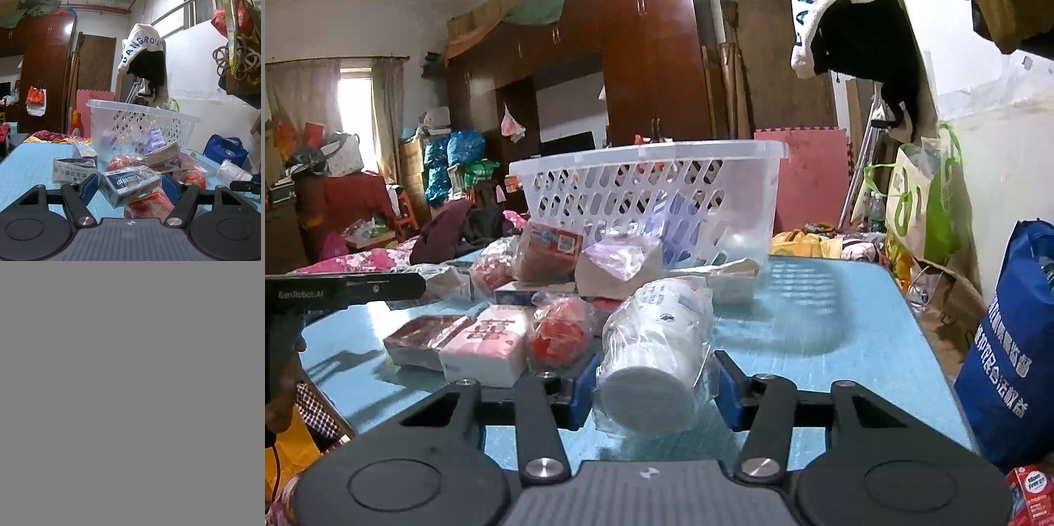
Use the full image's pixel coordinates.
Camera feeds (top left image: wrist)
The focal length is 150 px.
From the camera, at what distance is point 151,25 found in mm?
1394

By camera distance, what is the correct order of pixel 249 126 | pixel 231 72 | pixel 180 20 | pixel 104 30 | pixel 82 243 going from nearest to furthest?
pixel 82 243
pixel 231 72
pixel 249 126
pixel 180 20
pixel 104 30

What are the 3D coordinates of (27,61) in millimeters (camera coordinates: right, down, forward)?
(-1687, -1190, 1838)

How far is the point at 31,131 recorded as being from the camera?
6.879ft

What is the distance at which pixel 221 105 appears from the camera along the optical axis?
2.669 feet

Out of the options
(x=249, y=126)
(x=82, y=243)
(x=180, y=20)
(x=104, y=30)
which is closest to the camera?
(x=82, y=243)

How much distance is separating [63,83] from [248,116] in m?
2.39

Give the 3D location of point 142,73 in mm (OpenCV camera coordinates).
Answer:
(111, -538, 1349)

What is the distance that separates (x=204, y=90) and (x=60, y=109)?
2080 millimetres

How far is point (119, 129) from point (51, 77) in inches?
91.20

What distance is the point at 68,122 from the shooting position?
8.056ft

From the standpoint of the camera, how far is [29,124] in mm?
2062

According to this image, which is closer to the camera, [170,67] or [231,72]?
[231,72]

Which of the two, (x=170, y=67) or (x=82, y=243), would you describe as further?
(x=170, y=67)

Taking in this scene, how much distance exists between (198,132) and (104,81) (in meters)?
2.37

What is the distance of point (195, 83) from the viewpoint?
1039mm

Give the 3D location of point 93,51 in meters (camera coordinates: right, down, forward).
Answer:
(-0.739, -1.608, 2.665)

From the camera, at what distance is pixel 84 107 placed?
274.4 centimetres

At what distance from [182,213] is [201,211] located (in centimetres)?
16.4

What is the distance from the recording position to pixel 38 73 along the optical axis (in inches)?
77.41

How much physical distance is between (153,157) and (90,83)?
285.6 centimetres

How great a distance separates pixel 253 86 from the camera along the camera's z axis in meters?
0.42

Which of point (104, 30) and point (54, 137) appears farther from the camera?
point (104, 30)
